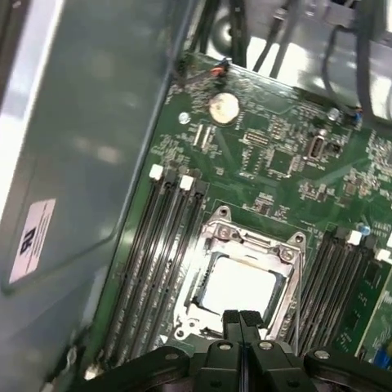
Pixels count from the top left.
1. Of the spot at (x=359, y=377) and the metal-framed socket at (x=216, y=237), is the latter farther from the camera?
Yes
2. Which is farther away in this picture, the spot at (x=279, y=169) or the spot at (x=212, y=354)?
The spot at (x=279, y=169)
3. Estimate the distance from the camera to the spot at (x=313, y=240). [millimetres] Roughly is fine.
222 mm
4. The spot at (x=322, y=316): how much farther than the spot at (x=34, y=140)? [millimetres] Roughly is fine.
119 mm
5. how far away is the spot at (x=258, y=323) from the camera in this shot
[millimetres] Roughly is fine.
134 mm
6. How much is the distance from the spot at (x=322, y=316) to the metal-framed socket at (x=216, y=237)? [millimetres] Roughly is fine.
95 mm
7. Could you work out the distance between the spot at (x=359, y=377) and the spot at (x=212, y=354)? [millimetres] Roughly is fine.
45 mm
